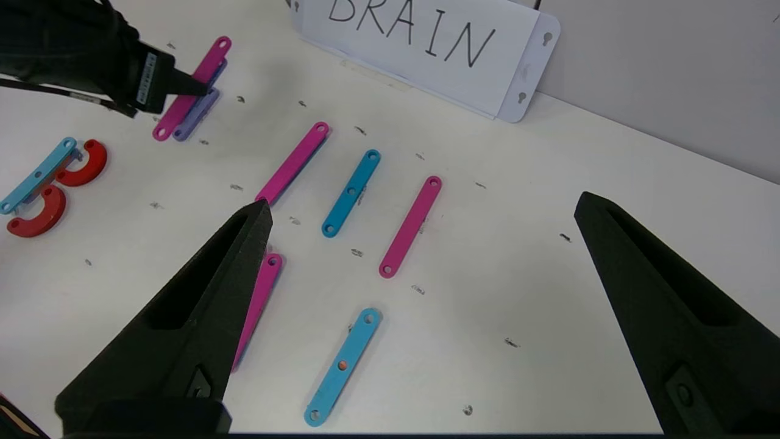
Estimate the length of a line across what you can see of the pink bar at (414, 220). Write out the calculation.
Actual size ≈ 12.9 cm
Opposite edges: (384, 277), (437, 177)
Size in the image = √((437 - 384)² + (277 - 177)²) = 113 px
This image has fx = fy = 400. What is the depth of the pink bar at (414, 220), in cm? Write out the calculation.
Distance from the camera = focal length · actual size / size in the image = 400 · 12.9 / 113 = 45.7 cm
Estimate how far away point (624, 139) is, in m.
0.458
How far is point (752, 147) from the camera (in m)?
0.409
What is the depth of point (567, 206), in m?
0.433
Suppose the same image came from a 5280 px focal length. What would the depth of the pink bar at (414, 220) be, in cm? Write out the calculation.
Distance from the camera = focal length · actual size / size in the image = 5280 · 12.9 / 113 = 602.8 cm
